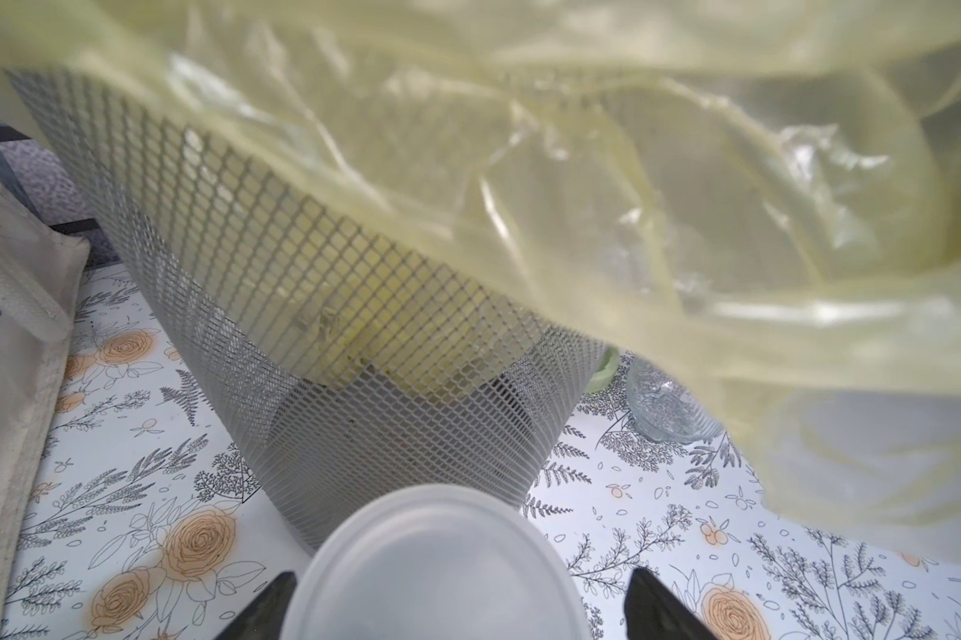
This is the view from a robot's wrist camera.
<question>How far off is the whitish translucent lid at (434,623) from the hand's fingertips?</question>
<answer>About 0.018m.</answer>
